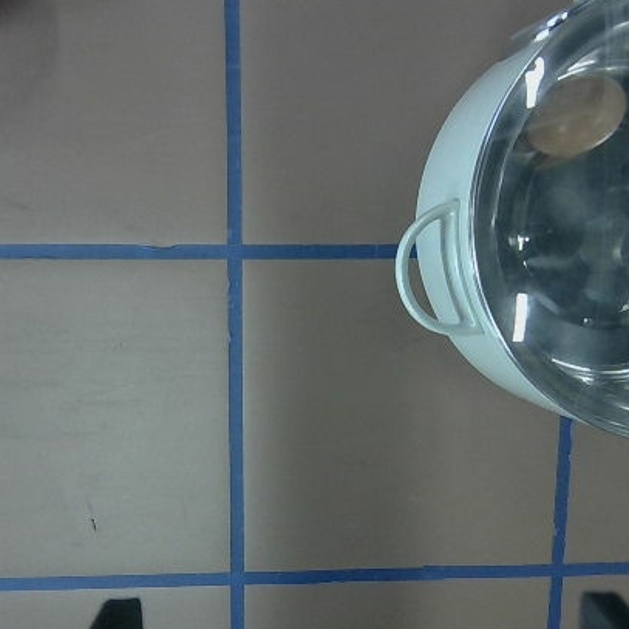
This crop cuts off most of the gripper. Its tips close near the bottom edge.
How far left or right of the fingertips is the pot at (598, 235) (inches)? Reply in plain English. Taken left-right from the claw, the pot at (598, 235) is located 7.0in to the right.
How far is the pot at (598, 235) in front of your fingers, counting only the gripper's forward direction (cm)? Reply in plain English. In the pointing direction, the distance still to close between the jaws and the pot at (598, 235) is 31.5cm.
